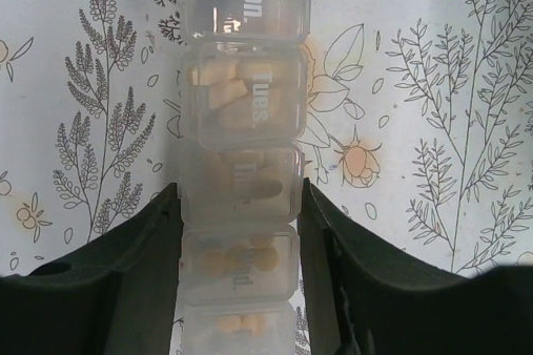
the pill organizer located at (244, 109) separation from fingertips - 0.037m
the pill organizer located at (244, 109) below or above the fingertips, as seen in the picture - above
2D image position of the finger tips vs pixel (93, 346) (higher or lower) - higher
